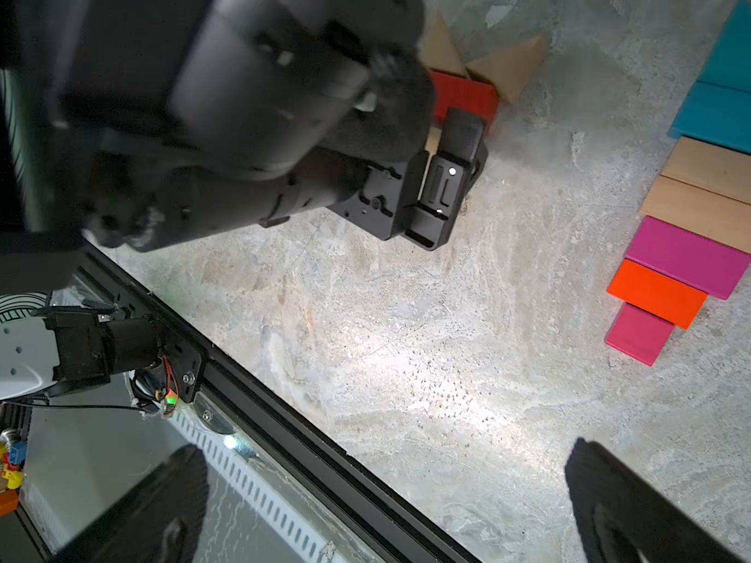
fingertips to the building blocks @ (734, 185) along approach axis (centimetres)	16.6
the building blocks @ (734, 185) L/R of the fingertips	right
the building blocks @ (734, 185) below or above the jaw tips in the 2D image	above
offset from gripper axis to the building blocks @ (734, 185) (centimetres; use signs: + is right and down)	[21.4, -3.6]
